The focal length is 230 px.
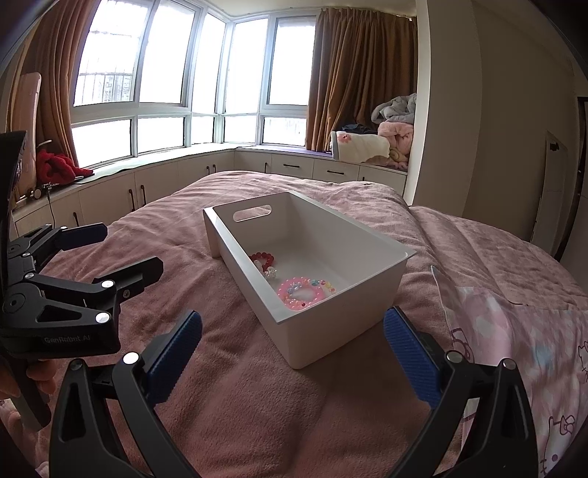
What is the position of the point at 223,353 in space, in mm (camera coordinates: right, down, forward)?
(-83, 129, 235)

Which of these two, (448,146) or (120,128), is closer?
(448,146)

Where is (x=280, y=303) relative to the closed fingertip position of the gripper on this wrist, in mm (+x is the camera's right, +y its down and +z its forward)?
(-12, 10, 47)

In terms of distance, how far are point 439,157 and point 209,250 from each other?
53.48 inches

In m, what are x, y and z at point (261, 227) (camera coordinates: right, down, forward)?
(-0.065, -0.035, 0.445)

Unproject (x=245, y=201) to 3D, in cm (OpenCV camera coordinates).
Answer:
(-9.0, -8.0, 40.9)

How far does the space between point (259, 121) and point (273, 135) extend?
226 mm

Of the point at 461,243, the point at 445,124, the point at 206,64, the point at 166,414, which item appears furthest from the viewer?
the point at 206,64

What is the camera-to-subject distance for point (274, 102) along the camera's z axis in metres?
2.091

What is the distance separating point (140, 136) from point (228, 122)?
1.192 metres

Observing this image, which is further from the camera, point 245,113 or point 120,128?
point 245,113

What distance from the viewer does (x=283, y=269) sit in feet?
1.265

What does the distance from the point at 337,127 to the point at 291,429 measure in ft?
6.905

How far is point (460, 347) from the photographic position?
189 mm

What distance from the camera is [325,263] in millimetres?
387

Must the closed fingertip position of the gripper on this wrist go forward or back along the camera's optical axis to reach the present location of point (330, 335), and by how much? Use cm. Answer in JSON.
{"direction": "forward", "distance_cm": 8.3}

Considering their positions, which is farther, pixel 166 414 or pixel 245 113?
pixel 245 113

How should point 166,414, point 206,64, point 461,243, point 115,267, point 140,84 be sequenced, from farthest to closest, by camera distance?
point 206,64, point 140,84, point 461,243, point 115,267, point 166,414

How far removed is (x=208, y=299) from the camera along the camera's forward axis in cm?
30.9

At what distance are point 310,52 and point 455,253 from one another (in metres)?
2.403

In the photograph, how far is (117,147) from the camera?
4.081 feet

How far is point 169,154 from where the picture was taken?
136.0 cm

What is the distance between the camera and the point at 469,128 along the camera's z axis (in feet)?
3.058

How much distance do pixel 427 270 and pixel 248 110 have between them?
2572 mm

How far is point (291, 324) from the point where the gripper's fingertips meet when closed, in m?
0.050

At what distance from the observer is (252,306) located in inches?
11.43

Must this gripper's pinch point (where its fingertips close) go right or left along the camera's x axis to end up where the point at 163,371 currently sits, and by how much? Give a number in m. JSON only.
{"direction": "left", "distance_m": 0.051}
